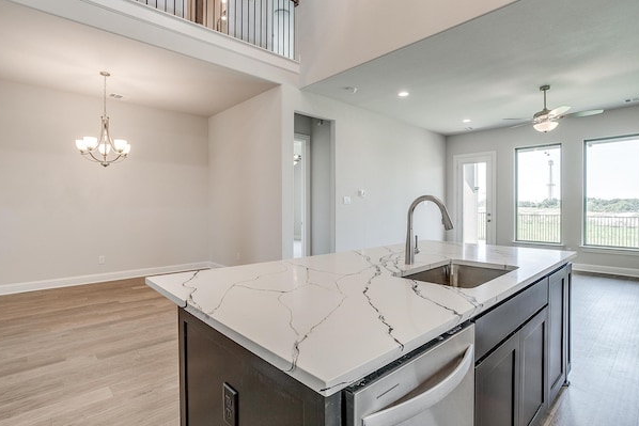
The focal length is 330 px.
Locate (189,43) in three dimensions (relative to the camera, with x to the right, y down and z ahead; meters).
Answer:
(-1.43, -1.86, 3.57)

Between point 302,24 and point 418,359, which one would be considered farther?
point 302,24

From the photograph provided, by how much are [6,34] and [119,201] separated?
8.24ft

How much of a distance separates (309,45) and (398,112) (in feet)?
6.79

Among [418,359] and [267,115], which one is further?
[267,115]

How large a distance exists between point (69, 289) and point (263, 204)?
2867mm

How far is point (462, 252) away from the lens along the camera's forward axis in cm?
210

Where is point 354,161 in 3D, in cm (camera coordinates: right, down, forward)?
(55, -82, 531)

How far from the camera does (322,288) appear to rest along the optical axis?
1221 mm

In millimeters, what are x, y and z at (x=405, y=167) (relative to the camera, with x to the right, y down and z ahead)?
(1652, -887, 6405)

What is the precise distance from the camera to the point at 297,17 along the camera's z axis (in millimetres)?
4603

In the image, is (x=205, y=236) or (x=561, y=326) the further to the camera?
(x=205, y=236)

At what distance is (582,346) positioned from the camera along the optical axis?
2793 mm

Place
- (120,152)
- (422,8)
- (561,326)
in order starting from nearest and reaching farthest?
1. (561,326)
2. (422,8)
3. (120,152)

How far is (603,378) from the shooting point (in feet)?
7.51

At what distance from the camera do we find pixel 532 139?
644 centimetres

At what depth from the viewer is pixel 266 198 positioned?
4.64 m

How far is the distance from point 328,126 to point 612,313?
13.6 feet

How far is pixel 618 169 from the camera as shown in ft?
18.5

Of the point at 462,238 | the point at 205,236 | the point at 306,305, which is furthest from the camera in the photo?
the point at 462,238

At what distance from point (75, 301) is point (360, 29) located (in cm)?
464

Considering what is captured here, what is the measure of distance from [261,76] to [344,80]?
3.51ft

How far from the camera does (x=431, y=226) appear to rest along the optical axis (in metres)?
7.21
